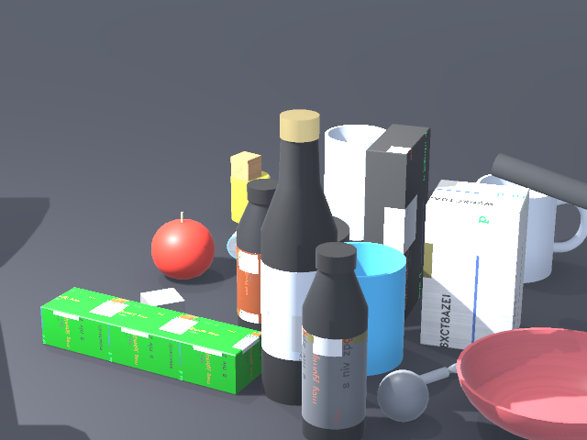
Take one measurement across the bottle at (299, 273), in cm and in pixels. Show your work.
True span ≈ 23.6 cm
Edges: (299, 109), (299, 405)
Span in the image = 405 - 109 = 296 px
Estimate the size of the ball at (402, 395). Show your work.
True span ≈ 3.9 cm
Edges: (384, 414), (421, 377)
Span in the image = √((421 - 384)² + (414 - 377)²) = 52 px
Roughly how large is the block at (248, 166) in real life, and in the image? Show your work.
True span ≈ 3.1 cm
Edges: (231, 166), (260, 166)
Span in the image = 260 - 231 = 29 px
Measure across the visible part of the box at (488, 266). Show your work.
True span ≈ 9.0 cm
Edges: (423, 262), (524, 269)
Span in the image = √((524 - 423)² + (269 - 262)²) = 101 px
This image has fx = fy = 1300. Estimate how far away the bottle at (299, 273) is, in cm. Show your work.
Depth = focal length × true span / span in the image = 1300 × 23.6 / 296 = 103.6 cm
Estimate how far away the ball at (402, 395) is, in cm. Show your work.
Depth = focal length × true span / span in the image = 1300 × 3.9 / 52 = 97.5 cm
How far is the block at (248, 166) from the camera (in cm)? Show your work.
Depth = focal length × true span / span in the image = 1300 × 3.1 / 29 = 139.0 cm
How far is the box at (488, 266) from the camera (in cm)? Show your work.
Depth = focal length × true span / span in the image = 1300 × 9.0 / 101 = 115.8 cm
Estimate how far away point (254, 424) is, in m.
1.00
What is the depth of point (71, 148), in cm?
165.5
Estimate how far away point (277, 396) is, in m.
1.03
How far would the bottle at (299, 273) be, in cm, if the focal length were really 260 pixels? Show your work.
Depth = focal length × true span / span in the image = 260 × 23.6 / 296 = 20.7 cm
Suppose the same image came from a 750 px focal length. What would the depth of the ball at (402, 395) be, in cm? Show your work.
Depth = focal length × true span / span in the image = 750 × 3.9 / 52 = 56.2 cm
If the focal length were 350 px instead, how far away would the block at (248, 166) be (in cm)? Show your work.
Depth = focal length × true span / span in the image = 350 × 3.1 / 29 = 37.4 cm
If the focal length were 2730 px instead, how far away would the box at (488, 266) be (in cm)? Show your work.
Depth = focal length × true span / span in the image = 2730 × 9.0 / 101 = 243.3 cm
